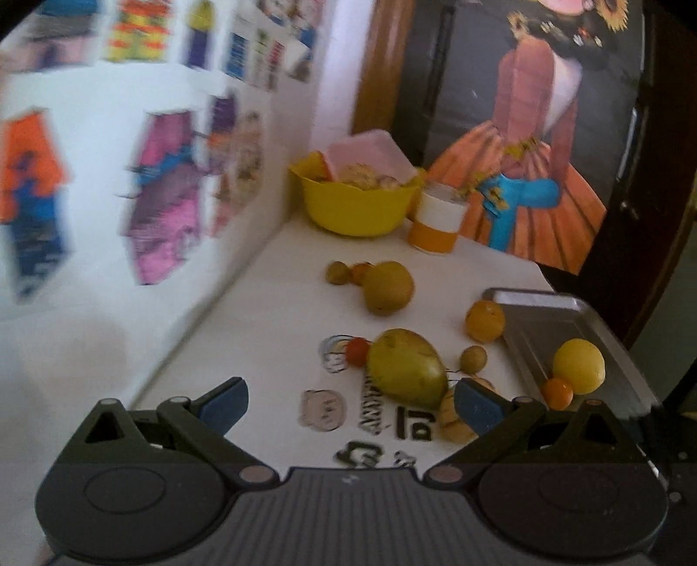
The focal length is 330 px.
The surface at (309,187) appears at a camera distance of 44.6cm.
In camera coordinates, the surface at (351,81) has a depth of 49.9cm.
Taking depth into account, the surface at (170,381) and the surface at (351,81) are 56.8cm apart.
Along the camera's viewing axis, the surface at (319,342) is 29.4cm out.
